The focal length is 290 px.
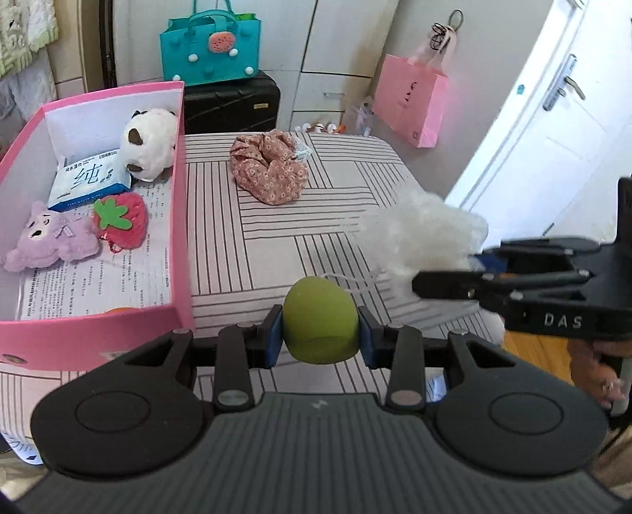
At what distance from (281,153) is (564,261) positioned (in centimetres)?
29.8

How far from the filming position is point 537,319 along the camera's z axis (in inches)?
4.03

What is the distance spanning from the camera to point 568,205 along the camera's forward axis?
111.3 centimetres

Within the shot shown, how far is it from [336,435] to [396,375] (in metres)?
0.030

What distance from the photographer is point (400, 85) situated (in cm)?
90.1

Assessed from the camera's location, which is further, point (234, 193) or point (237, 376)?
point (234, 193)

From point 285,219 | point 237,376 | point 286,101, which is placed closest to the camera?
point 237,376

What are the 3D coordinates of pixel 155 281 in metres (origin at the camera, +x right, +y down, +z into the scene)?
(-0.151, 0.034, 0.242)

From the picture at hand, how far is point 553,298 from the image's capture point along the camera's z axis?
0.102 m

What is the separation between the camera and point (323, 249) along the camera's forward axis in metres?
0.319

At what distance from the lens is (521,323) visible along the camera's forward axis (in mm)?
109

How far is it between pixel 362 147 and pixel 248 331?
0.427m

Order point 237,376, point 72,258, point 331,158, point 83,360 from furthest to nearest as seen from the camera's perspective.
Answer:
point 331,158 → point 72,258 → point 83,360 → point 237,376

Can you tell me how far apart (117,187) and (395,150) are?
40.28 inches

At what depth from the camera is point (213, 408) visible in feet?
0.181

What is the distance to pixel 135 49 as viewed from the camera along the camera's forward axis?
2.197ft

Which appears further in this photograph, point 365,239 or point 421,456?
point 365,239

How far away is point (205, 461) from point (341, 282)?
0.264 meters

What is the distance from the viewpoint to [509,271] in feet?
0.618

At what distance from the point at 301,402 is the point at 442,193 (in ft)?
3.192

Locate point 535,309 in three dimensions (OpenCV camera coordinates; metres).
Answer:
(0.097, 0.029, 0.104)

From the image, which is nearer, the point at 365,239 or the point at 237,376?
the point at 237,376

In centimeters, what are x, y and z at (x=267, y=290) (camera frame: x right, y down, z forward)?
(-4.8, 4.3, 27.3)
